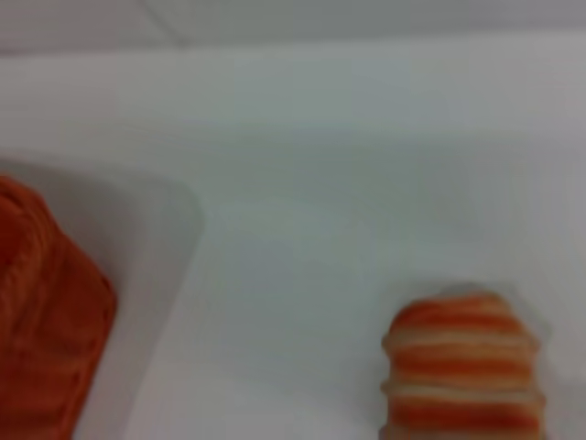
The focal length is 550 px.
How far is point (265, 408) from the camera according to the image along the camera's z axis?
13.99 inches

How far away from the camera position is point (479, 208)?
35.6 cm

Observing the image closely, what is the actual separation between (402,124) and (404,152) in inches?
0.86

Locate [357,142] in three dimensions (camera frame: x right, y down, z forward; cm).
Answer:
(4.1, -5.6, 39.4)

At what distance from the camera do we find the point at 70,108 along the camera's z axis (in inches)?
19.43

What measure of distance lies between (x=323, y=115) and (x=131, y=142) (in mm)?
164

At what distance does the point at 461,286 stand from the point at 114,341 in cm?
24.6

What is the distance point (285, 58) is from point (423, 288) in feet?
0.688

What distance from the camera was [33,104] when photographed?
51.1 cm

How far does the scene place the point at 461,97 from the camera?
1.255ft

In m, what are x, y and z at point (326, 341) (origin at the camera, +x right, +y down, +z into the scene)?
(0.018, 0.077, 0.358)

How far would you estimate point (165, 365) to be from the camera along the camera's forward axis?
1.268 feet

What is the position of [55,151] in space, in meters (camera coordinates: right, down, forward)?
(-0.210, -0.060, 0.482)

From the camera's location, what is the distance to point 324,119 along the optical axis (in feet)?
1.339

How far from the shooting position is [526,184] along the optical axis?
35.3cm

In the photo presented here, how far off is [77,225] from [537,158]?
1.132 ft

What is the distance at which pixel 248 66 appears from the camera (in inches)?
17.49

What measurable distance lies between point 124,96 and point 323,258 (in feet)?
0.769
